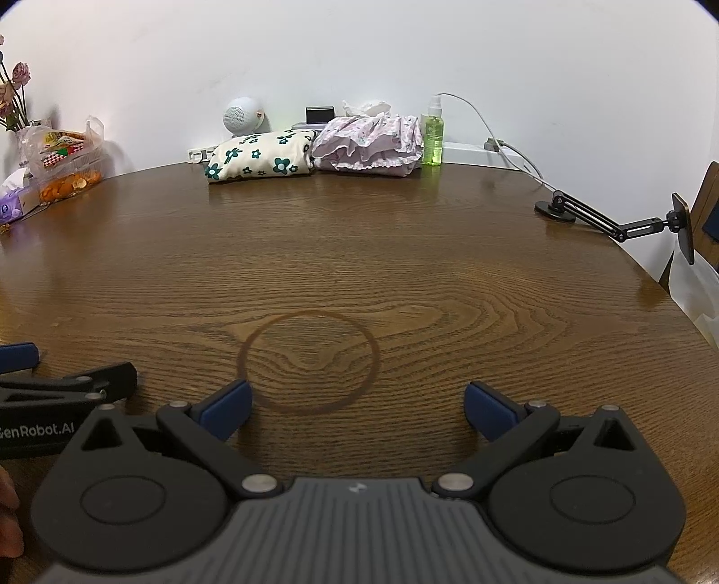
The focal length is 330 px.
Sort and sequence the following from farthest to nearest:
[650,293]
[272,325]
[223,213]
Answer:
[223,213]
[650,293]
[272,325]

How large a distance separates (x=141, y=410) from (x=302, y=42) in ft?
2.293

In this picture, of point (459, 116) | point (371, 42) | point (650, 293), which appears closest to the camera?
point (650, 293)

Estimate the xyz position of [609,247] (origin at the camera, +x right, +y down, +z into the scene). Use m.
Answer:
(0.299, -0.072, 0.320)

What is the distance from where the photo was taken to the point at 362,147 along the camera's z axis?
1.385 ft

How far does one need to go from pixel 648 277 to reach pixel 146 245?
0.550m

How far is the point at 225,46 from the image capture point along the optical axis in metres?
0.512

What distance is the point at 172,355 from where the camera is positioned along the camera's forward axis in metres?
0.182

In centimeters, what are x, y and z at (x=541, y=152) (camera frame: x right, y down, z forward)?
(40.2, -34.6, 61.7)

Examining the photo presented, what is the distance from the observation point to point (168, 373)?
171 mm

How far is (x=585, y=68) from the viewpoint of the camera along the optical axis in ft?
1.575

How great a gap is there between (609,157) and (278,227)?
31.05 inches

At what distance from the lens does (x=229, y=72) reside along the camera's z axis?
55.1 cm

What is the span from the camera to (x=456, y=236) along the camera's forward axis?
1.021ft

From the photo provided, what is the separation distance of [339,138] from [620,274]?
1.270 ft

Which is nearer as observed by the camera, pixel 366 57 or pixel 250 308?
pixel 250 308

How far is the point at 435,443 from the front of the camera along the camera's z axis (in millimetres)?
143

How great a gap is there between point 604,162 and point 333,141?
664mm

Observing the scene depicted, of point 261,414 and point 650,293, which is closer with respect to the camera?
point 261,414

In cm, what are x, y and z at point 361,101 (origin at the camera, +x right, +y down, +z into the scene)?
(0.0, -41.9, 59.2)

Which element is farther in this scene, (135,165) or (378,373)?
(135,165)

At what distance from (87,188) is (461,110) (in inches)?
35.00

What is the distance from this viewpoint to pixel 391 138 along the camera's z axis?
0.415m
